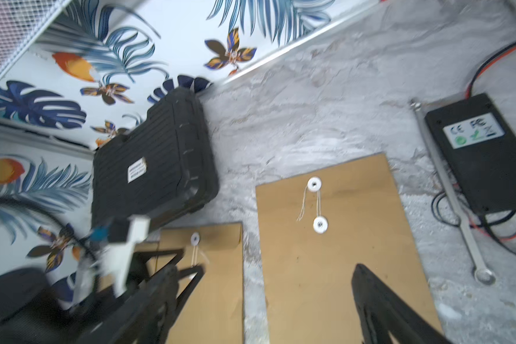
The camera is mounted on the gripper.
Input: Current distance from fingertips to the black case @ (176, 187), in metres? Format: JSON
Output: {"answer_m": 0.354}
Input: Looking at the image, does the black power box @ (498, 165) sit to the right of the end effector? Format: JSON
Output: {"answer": true}
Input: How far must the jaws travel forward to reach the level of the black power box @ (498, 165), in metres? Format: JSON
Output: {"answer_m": 0.157}
